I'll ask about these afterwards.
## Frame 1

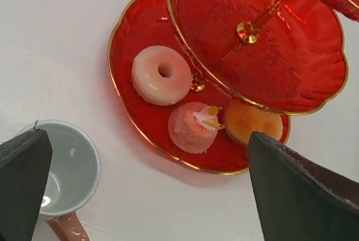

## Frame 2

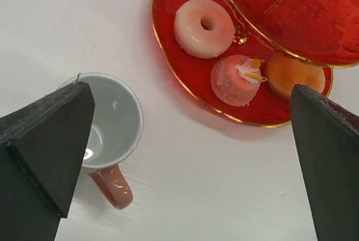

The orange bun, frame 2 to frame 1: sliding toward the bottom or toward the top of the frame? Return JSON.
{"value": "toward the bottom"}
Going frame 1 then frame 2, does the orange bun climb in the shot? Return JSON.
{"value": "yes"}
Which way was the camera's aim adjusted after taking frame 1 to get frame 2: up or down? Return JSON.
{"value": "down"}
